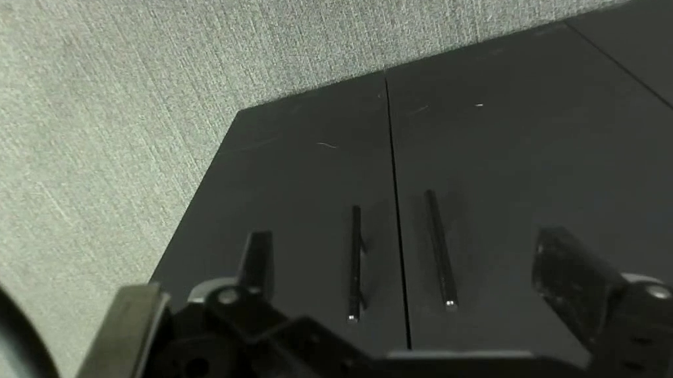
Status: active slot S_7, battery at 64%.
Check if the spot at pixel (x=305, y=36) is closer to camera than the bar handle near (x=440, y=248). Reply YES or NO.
NO.
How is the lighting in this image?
It is rather dim, with the cabinet doors looking very dark and the wall much brighter.
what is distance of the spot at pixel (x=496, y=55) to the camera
Roughly 0.881 metres from the viewpoint.
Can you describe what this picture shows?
A tilted view of dark cabinet doors with two black bar handles against a light textured wall, with parts of a black gripper along the bottom edge.
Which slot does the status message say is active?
The active slot is S_7.
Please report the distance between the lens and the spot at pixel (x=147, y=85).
The depth is 1.145 metres.
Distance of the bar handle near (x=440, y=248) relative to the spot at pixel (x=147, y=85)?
Looks like 0.930 metres.
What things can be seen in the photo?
Dark cabinet doors, two black handles, a light textured wall and parts of a black gripper.
